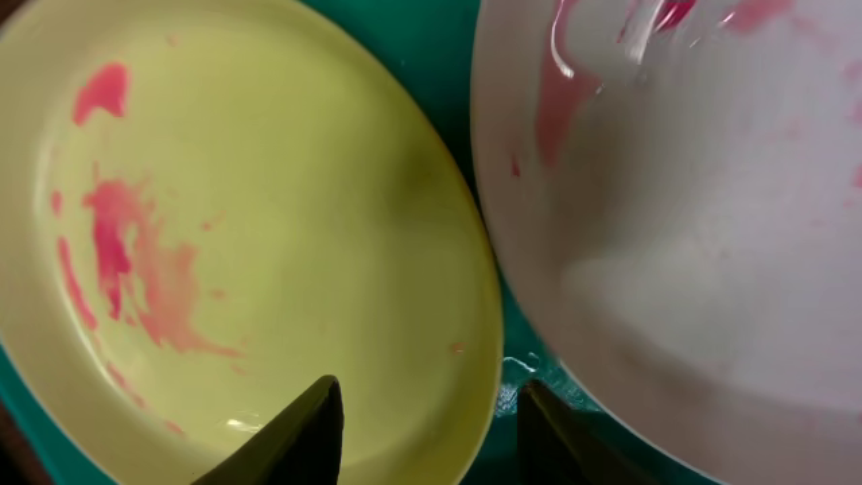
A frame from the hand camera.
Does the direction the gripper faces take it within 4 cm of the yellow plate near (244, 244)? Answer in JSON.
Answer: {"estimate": false}
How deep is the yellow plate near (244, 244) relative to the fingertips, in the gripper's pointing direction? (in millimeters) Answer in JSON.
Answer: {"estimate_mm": 58}
